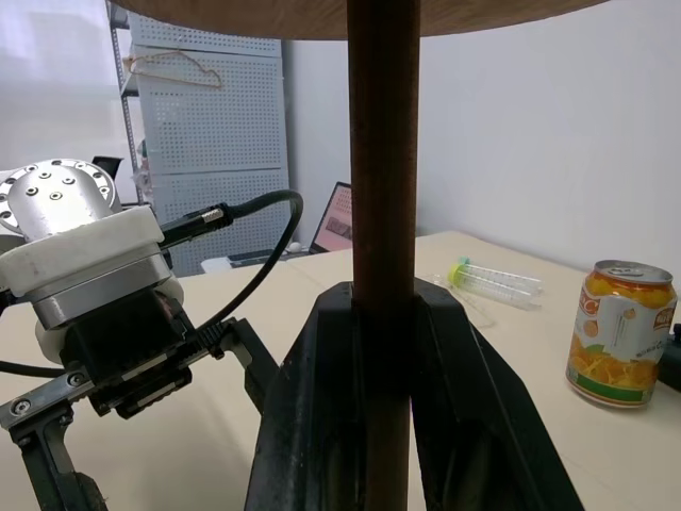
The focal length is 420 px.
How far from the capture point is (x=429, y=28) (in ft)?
0.37

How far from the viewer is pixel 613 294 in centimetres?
33.3

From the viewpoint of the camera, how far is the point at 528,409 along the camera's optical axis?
0.06 meters

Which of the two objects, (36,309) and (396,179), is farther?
(36,309)

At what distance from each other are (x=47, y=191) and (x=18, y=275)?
93 millimetres

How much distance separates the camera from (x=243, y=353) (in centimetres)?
18.6

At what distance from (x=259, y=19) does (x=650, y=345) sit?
374 mm

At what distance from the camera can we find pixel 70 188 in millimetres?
213

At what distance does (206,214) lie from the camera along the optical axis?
18.1 cm

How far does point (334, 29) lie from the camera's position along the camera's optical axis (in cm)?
11.3

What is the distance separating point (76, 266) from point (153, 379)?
0.06 metres

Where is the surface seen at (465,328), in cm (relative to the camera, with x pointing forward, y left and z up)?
(7.1, -2.2, -1.2)

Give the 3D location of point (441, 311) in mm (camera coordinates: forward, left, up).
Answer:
(76, -19, -10)

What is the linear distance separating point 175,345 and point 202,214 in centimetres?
5.6

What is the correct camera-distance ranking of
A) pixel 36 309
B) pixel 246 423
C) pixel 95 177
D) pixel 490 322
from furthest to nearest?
pixel 490 322 → pixel 246 423 → pixel 95 177 → pixel 36 309

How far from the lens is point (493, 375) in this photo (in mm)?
64

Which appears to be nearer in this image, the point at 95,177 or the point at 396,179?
the point at 396,179

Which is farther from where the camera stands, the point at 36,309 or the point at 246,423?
the point at 246,423

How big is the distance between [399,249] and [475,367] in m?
0.02

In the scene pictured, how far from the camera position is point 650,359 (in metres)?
0.33

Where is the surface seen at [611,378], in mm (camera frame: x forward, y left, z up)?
(342, -228, -102)

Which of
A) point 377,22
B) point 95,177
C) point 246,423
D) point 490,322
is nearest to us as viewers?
point 377,22
